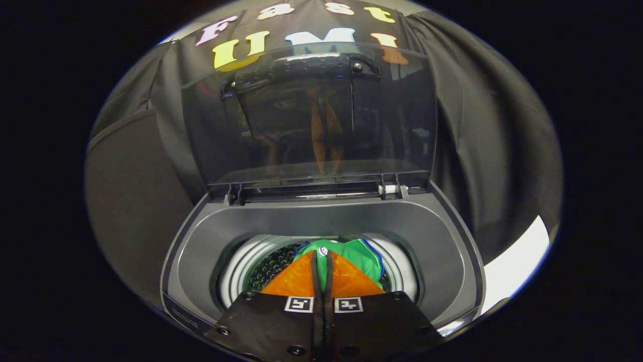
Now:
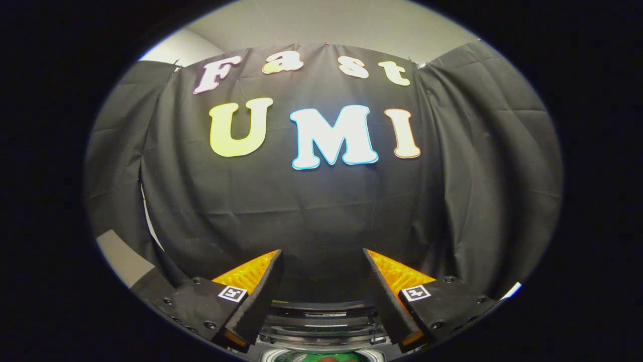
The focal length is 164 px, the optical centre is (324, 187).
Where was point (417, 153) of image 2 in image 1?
[405, 62]
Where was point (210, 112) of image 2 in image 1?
[213, 50]
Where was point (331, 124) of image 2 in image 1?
[322, 38]
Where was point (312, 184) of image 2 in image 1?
hidden
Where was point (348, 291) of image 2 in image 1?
hidden
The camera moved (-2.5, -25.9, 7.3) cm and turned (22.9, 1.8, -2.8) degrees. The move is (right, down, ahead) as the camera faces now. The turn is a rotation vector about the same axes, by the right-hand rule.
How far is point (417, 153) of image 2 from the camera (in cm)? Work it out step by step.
Same point in image 1: (405, 62)
Lens distortion: too large to triangulate
Estimated depth: about 70.9 cm
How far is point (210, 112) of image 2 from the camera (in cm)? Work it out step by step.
Same point in image 1: (213, 50)
Lens distortion: too large to triangulate
Estimated depth: about 57.6 cm
